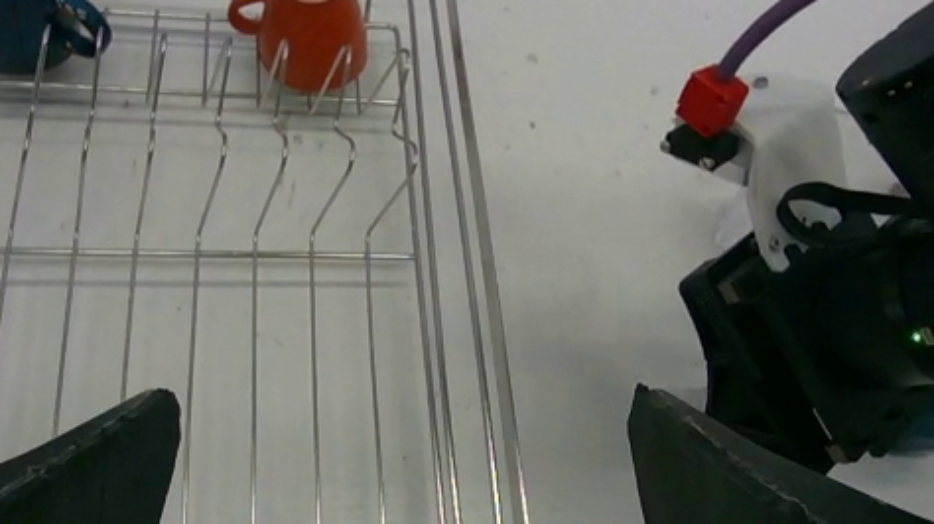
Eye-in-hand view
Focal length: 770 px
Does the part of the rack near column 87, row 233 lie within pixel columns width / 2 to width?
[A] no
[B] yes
[A]
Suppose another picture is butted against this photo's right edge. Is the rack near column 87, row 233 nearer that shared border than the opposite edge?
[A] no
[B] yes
[A]
